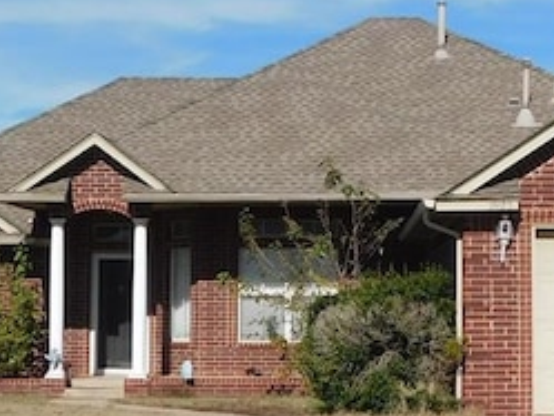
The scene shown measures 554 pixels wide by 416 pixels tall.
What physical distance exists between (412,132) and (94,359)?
21.4ft

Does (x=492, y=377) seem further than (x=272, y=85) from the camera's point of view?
No

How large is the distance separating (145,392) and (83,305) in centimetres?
285

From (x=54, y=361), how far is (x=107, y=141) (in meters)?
3.59

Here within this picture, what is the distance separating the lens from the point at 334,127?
22.9 meters

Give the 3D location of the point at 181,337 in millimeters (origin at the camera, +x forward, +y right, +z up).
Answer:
(21963, -1532, -2078)

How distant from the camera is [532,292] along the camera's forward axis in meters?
16.4

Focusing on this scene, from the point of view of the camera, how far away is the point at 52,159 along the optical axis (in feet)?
77.2

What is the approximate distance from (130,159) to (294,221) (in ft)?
8.94

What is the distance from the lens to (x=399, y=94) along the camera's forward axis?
2425 cm

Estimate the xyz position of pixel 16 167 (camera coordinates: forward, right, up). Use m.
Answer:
(25.21, -4.77, 0.74)

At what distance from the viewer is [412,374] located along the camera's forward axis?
1656 cm

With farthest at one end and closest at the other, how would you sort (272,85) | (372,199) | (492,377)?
(272,85) > (372,199) > (492,377)

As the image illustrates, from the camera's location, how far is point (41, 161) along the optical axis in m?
25.1

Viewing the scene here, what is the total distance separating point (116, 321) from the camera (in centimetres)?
2316

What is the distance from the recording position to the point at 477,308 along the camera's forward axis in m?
16.4

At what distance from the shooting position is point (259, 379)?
21.1 meters

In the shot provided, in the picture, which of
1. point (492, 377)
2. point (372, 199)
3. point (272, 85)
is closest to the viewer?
point (492, 377)

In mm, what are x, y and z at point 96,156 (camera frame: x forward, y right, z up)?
(21546, -2831, 809)

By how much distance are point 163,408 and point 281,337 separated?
3109 mm

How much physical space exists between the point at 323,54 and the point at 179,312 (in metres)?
6.61

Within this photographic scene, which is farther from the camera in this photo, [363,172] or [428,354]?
[363,172]
